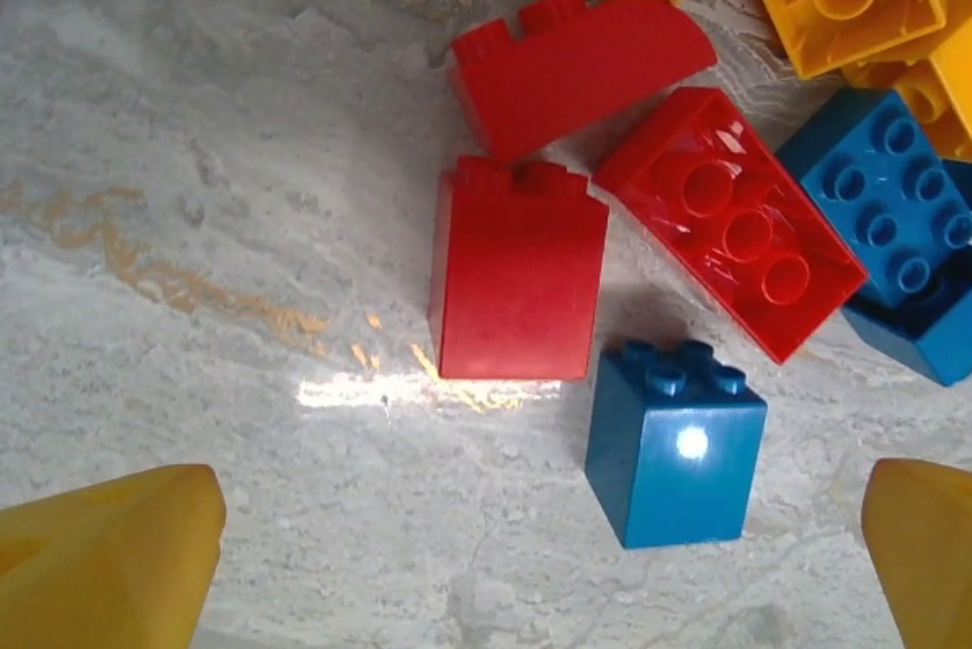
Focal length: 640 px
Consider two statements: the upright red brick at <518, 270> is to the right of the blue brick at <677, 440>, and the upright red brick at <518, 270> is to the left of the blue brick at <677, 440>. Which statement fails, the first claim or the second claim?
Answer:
the first claim
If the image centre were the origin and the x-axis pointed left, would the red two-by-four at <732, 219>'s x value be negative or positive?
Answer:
negative
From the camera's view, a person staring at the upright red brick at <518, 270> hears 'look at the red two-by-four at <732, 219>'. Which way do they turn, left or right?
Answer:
right
